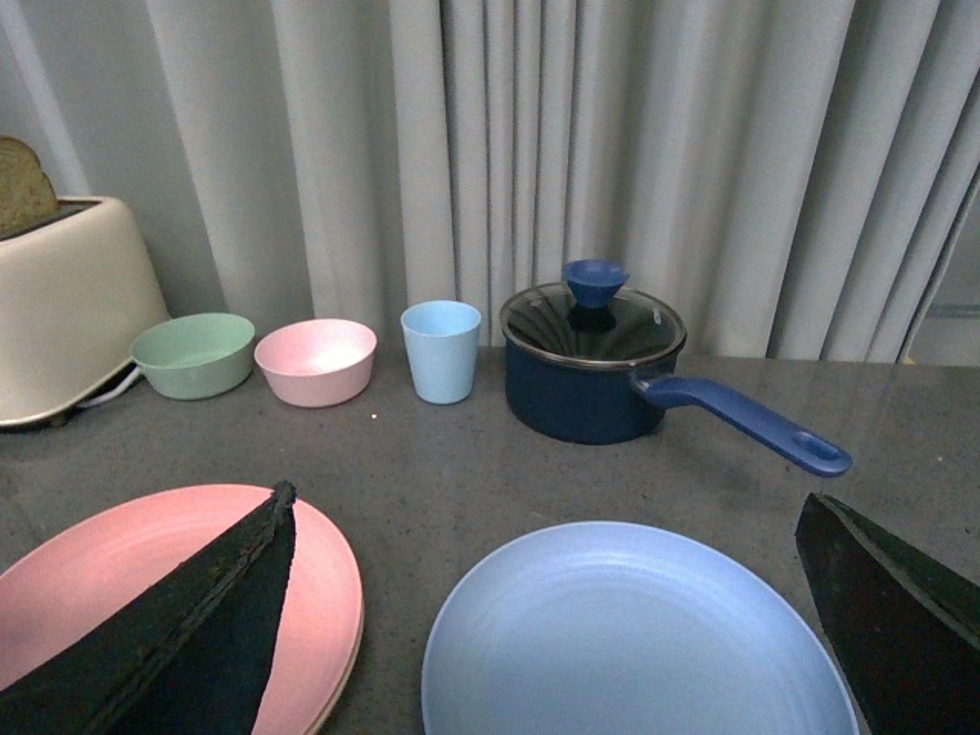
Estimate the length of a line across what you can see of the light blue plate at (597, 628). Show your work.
Physical size ≈ 22.1 cm
Opposite edges: (434, 628), (809, 628)
Size in the image = 809 - 434 = 375 px
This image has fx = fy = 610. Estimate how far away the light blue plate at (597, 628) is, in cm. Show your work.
Depth = focal length × physical size / size in the image = 610 × 22.1 / 375 = 35.9 cm
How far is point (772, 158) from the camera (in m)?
0.597
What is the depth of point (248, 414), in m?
0.606
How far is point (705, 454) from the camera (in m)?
0.550
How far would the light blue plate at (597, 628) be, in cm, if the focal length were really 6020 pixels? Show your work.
Depth = focal length × physical size / size in the image = 6020 × 22.1 / 375 = 354.8 cm
